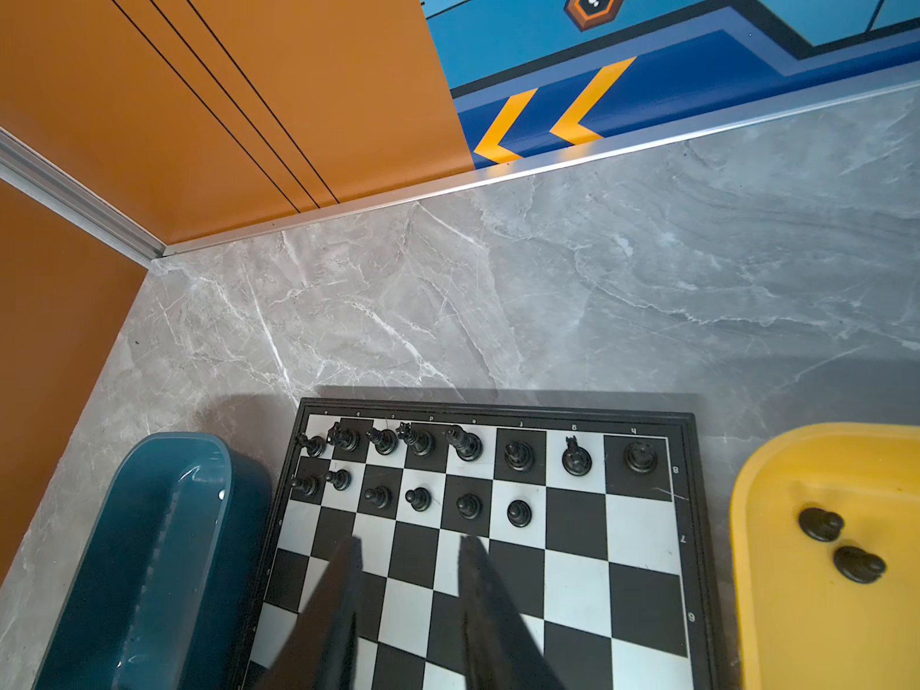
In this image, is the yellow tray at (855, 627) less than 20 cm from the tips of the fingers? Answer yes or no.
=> no
